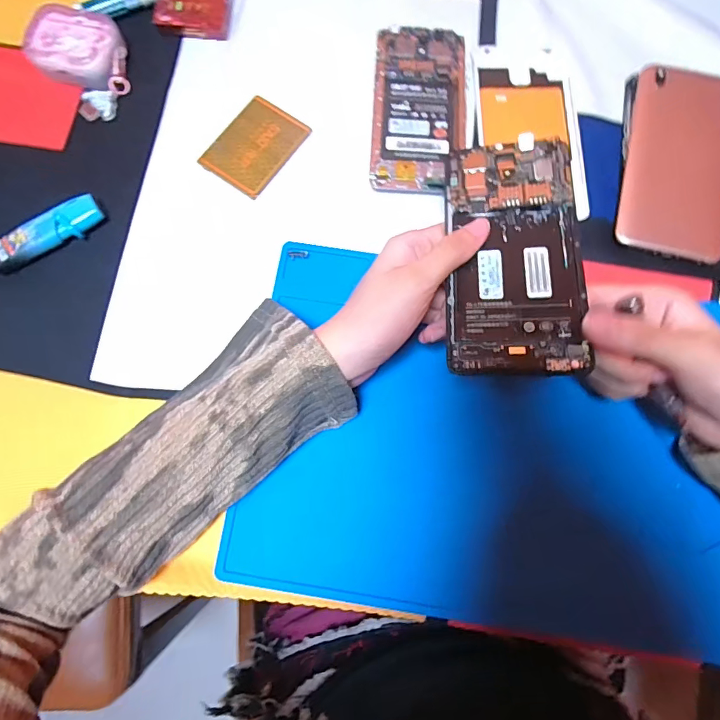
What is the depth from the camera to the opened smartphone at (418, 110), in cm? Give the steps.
Opposite edges: (424, 27), (415, 193)
Real size parallel to the image plane: about 12.7 cm
Size in pixels = sqrt((424 - 415)^2 + (193 - 27)^2) = 166 px
Focal length: about 440 px
Distance from the camera = focal length * real size / size in pixels = 440 * 12.7 / 166 = 33.7 cm
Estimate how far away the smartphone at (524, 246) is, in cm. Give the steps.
Opposite edges: (520, 135), (527, 373)
Real size parallel to the image plane: about 13.5 cm
Size in pixels = sqrt((527 - 520)^2 + (373 - 135)^2) = 238 px
Distance from the camera = focal length * real size / size in pixels = 440 * 13.5 / 238 = 25.0 cm
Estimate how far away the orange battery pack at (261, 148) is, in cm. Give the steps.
Opposite edges: (283, 110), (224, 181)
Real size parallel to the image plane: about 7.0 cm
Size in pixels = sqrt((283 - 224)^2 + (181 - 110)^2) = 92 px
Distance from the camera = focal length * real size / size in pixels = 440 * 7.0 / 92 = 33.5 cm
